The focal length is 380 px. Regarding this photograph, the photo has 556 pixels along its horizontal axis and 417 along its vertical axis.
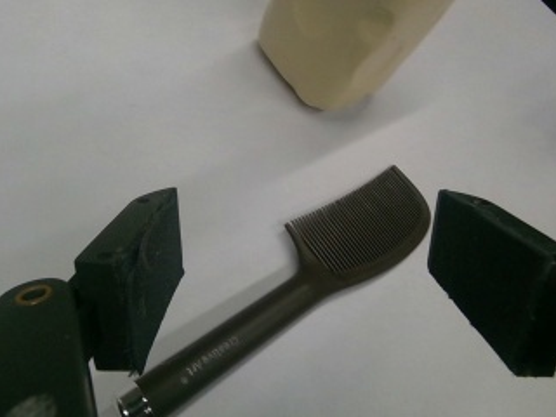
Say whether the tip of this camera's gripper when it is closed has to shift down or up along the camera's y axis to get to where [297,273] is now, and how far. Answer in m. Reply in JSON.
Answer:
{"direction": "down", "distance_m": 0.031}

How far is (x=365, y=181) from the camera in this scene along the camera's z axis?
0.826 feet

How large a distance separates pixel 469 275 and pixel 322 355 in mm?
120

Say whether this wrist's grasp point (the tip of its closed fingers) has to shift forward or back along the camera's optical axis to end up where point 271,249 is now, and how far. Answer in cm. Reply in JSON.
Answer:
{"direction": "forward", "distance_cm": 9.5}

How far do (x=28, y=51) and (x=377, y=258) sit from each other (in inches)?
9.11

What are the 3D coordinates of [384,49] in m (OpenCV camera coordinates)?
(0.059, -0.088, 0.210)

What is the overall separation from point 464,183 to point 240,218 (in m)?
0.180

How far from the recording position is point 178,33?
0.822ft

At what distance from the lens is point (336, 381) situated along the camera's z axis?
0.616ft

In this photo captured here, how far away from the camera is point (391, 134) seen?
11.06 inches

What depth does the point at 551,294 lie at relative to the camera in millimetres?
70

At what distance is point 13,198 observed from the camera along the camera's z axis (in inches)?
6.72

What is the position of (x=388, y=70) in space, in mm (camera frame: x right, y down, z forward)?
(72, -91, 249)

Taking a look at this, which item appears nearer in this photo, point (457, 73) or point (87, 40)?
point (87, 40)

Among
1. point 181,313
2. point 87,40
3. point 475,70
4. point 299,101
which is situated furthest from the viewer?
point 475,70

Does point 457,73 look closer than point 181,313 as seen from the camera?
No

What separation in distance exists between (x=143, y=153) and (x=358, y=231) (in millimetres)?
131

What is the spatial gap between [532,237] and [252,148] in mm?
174

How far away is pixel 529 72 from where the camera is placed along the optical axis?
393mm

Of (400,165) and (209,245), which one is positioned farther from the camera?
(400,165)

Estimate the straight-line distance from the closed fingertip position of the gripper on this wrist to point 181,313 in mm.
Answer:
95

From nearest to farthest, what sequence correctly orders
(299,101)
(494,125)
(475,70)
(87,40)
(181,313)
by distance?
(181,313) < (87,40) < (299,101) < (494,125) < (475,70)

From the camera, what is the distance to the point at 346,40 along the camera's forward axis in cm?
20.7

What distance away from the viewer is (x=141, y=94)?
220 mm

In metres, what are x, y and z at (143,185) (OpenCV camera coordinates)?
(-0.071, -0.012, 0.197)

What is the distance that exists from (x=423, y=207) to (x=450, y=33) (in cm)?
22.1

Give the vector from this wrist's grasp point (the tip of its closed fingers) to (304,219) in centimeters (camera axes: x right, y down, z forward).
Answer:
(0.9, 0.4, 10.6)
